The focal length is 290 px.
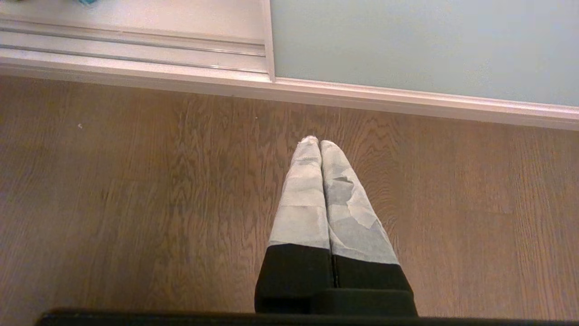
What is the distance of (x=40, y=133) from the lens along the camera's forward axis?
0.661 metres

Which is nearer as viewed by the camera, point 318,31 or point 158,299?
point 318,31

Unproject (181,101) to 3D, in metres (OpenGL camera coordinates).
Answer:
(-0.262, 0.150, -0.689)

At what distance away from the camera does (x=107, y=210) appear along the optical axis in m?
0.631

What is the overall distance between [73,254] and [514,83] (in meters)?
0.963

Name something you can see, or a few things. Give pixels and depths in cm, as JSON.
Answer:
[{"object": "door", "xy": [424, 45], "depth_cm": 47.6}]

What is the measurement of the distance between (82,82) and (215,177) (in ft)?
1.320

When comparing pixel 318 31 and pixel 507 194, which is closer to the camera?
pixel 318 31

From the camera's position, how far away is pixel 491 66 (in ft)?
1.688

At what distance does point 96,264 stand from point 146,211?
0.475ft

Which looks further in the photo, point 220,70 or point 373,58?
point 220,70

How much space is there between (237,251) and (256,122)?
29.3 centimetres

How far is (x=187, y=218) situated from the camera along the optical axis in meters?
0.634

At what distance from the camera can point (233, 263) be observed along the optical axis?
2.027 ft

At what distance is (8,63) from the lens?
642 millimetres

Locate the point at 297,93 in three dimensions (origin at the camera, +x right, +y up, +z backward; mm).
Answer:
(14, 161, -666)

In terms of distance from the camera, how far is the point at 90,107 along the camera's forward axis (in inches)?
26.71

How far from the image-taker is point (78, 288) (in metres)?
0.595
